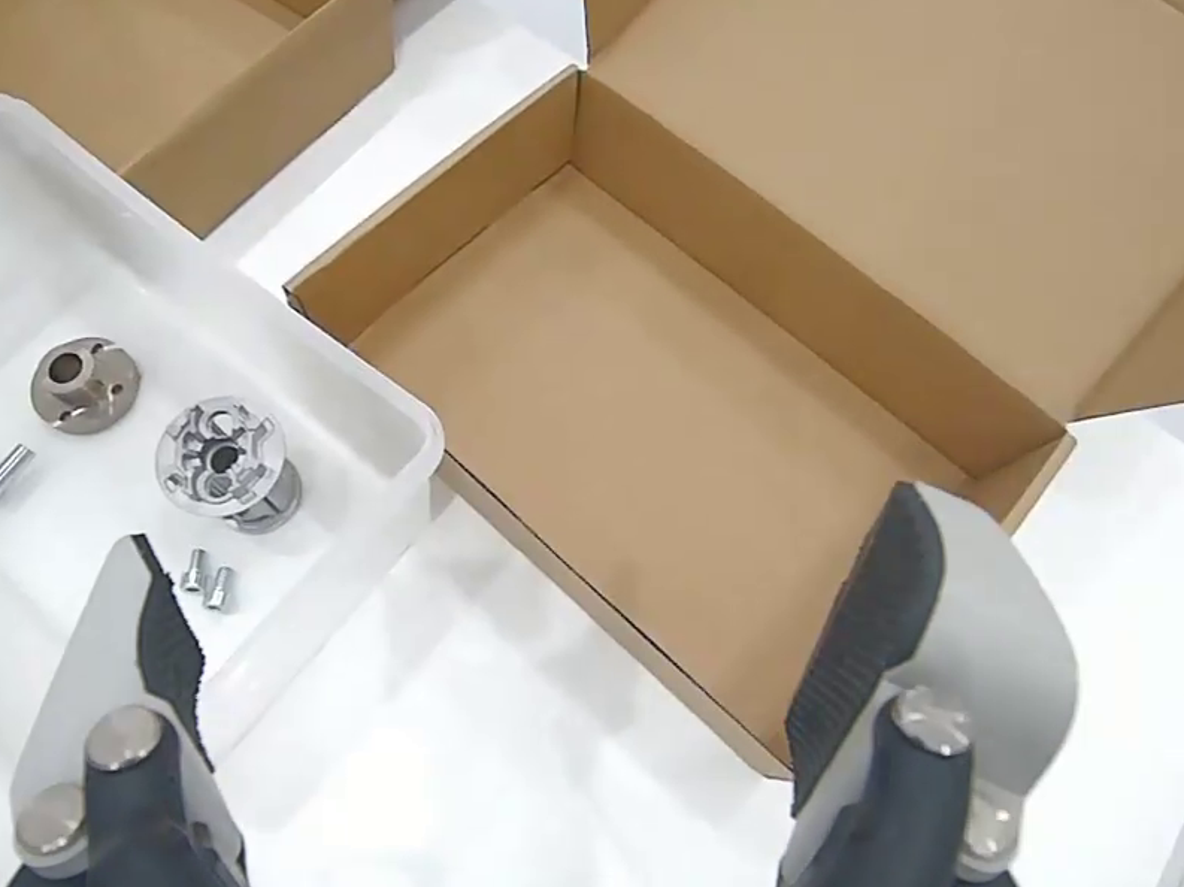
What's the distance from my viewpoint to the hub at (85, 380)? The depth is 372 millimeters.
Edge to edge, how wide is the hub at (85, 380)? Roughly 54 millimeters.
